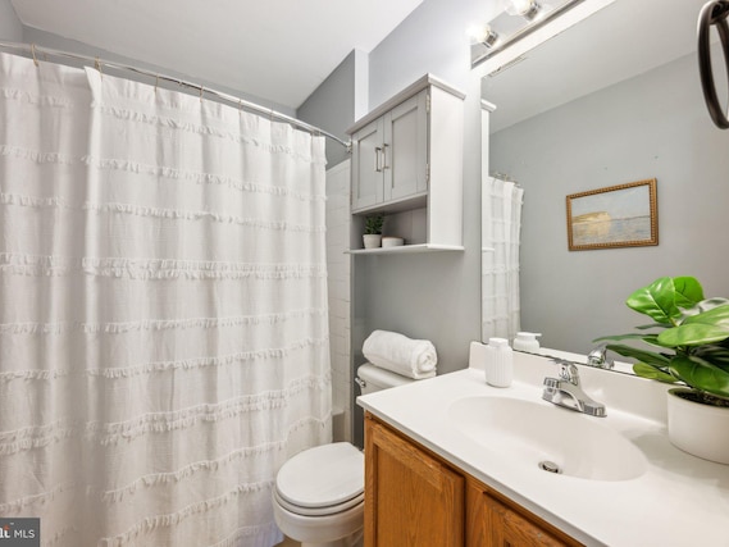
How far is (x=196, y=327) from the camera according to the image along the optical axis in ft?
4.30

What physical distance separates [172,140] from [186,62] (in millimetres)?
1103

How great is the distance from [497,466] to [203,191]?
4.57 feet

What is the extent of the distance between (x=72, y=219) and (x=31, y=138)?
0.96 ft

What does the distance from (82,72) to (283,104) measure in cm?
146

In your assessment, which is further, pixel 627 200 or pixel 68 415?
pixel 68 415

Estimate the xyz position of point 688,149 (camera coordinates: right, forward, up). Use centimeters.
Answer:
(80, 79, 31)

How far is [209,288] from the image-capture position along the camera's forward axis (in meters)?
1.34

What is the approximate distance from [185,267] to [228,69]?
149 centimetres

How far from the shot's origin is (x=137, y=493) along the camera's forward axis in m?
1.20

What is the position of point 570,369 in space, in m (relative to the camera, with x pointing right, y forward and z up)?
(0.61, 0.95, -0.29)

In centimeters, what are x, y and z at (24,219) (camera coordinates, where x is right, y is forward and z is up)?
(-116, 107, 18)

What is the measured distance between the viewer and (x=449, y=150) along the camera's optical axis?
1309 mm

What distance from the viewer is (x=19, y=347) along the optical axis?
106cm

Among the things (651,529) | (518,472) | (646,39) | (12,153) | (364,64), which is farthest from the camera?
(364,64)

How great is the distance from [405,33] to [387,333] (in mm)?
1523

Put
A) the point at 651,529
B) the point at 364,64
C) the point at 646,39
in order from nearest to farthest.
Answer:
the point at 651,529 < the point at 646,39 < the point at 364,64

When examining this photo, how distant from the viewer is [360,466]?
134 centimetres

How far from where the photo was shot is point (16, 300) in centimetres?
105

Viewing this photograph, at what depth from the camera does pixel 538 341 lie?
1109 millimetres

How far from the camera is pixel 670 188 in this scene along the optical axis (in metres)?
0.82

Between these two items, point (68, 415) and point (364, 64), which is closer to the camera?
point (68, 415)
